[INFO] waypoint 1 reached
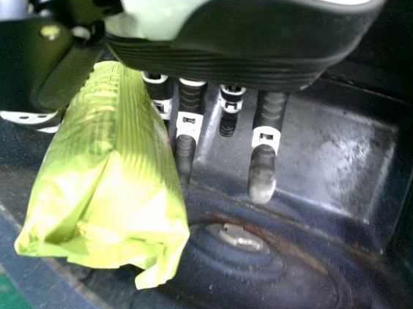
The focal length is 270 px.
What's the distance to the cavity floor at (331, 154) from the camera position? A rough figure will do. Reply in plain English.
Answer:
Roughly 316 millimetres from the viewpoint.
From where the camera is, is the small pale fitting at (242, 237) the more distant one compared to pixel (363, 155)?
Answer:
No
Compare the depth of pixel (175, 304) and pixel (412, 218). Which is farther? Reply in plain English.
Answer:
Pixel (412, 218) is more distant.
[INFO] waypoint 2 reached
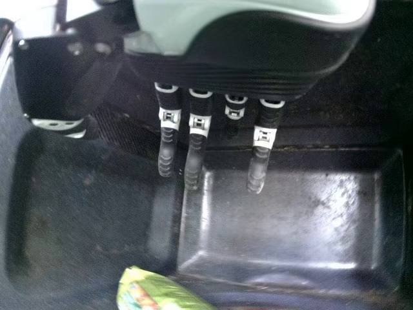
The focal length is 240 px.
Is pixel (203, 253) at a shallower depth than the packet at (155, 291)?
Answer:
No
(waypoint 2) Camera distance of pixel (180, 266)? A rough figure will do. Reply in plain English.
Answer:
About 297 millimetres.
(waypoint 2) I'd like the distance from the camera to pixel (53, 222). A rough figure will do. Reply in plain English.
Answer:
153 millimetres.
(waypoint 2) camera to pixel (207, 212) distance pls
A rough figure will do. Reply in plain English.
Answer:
I'd estimate 338 millimetres.
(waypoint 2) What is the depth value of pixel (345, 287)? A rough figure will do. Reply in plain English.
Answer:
Close to 222 millimetres.
